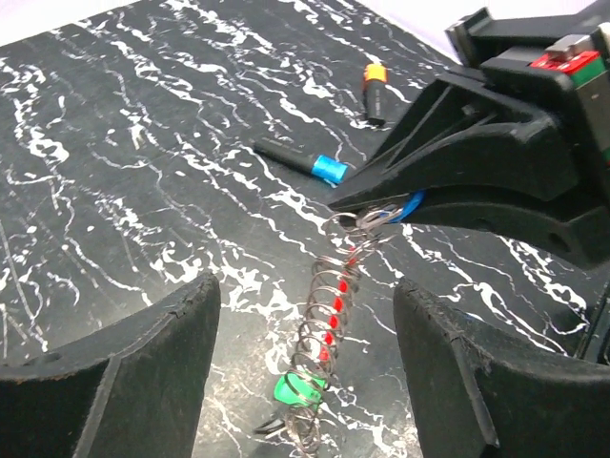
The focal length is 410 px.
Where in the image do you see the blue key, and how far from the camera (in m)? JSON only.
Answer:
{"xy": [412, 202], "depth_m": 0.168}

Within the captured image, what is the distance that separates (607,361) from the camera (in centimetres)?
38.0

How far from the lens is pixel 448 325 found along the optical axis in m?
0.094

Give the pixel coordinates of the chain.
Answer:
(330, 305)

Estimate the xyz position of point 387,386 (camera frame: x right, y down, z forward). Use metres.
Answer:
(0.069, 0.132, 0.341)

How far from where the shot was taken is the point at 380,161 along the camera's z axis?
0.641 feet

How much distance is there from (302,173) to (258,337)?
0.192 m

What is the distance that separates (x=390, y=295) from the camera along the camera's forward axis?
39.0 centimetres

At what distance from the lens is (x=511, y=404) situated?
0.061m

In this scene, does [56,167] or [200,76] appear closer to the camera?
[56,167]

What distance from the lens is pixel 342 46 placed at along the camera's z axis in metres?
0.607

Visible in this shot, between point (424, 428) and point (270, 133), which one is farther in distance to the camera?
point (270, 133)

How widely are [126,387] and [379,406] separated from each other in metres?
0.297

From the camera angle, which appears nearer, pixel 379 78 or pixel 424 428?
pixel 424 428

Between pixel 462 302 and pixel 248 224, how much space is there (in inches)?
8.79

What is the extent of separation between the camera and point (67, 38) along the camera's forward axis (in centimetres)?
52.1

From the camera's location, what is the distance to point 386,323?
37.3 centimetres

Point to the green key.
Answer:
(296, 386)

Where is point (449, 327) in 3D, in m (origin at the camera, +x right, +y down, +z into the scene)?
(0.033, 0.023, 0.093)

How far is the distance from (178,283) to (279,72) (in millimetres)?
327
